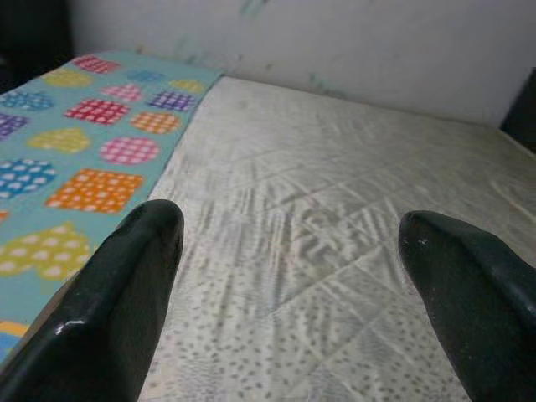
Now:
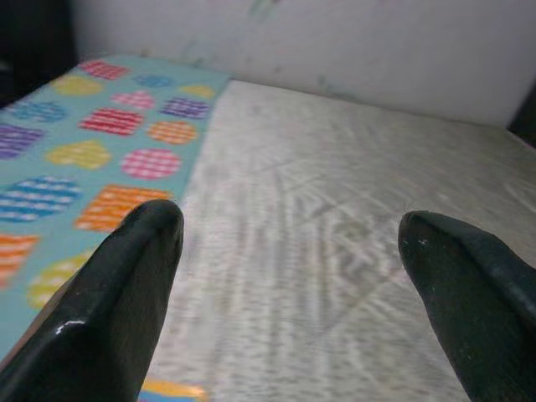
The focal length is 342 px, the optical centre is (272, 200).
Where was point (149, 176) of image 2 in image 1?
[126, 162]
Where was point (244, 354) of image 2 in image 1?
[193, 326]
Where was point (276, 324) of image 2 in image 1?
[228, 298]
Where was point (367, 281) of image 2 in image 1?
[328, 264]
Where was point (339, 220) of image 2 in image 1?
[309, 207]
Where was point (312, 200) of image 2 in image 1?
[285, 188]
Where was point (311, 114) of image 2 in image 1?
[299, 109]
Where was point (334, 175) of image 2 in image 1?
[312, 166]
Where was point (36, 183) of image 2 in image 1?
[13, 165]
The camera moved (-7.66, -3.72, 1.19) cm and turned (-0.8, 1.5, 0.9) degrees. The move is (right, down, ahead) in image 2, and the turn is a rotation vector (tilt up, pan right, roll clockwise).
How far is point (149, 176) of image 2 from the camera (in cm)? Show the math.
Match in image 1: (126, 162)
Lens distortion: small
Without the rotation = (126, 162) rotated by (0.8, -1.5, -0.9) degrees = (114, 159)
Parallax in x = 114 - 149 = -35 px
Pixels from centre = 114 - 272 = -158 px
Depth = (focal length × move right - pixels from centre × move ahead) / parallax = (342 × (-7.66) - (-158) × 1.19) / (-35) = (-2619.72 - (-188.02)) / (-35) = -2431.7 / (-35) = 69.5 cm
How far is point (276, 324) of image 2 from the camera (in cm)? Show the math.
Match in image 1: (228, 298)
Lens distortion: small
Without the rotation = (228, 298) rotated by (0.8, -1.5, -0.9) degrees = (221, 294)
Parallax in x = 221 - 276 = -55 px
Pixels from centre = 221 - 272 = -51 px
Depth = (focal length × move right - pixels from centre × move ahead) / parallax = (342 × (-7.66) - (-51) × 1.19) / (-55) = (-2619.72 - (-60.69)) / (-55) = -2559.03 / (-55) = 46.5 cm
